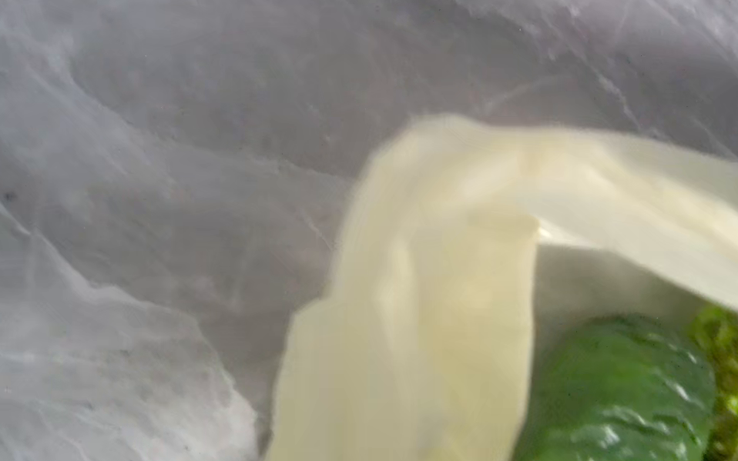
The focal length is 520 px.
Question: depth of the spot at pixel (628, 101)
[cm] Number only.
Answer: 23.3

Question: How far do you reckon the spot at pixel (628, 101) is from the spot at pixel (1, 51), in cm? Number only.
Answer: 24.8

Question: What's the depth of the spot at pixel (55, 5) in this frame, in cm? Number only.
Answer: 17.3

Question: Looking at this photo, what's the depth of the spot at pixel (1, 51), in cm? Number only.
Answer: 16.7

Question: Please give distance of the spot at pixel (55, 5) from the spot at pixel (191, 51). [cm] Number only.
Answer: 4.7

